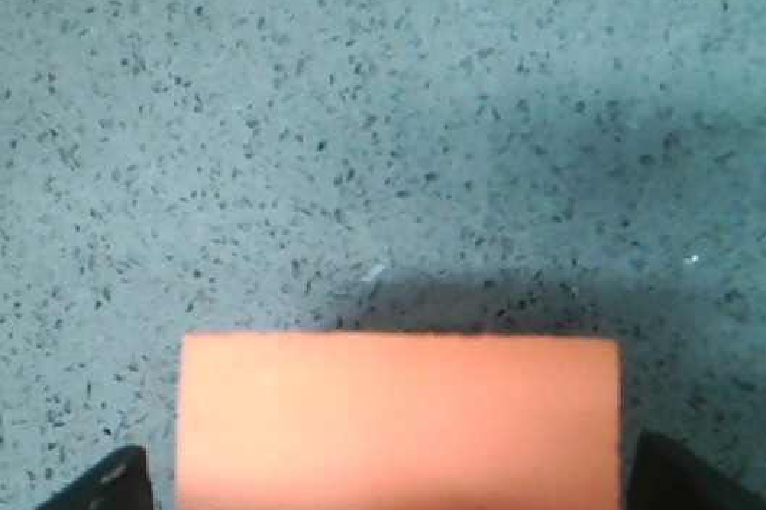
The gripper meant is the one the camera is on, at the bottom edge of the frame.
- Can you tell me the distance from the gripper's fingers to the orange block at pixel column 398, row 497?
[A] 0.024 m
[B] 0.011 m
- A
